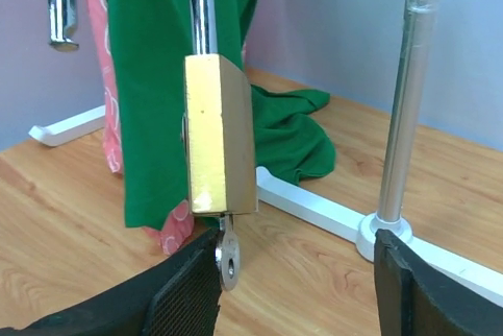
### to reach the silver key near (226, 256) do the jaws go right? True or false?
False.

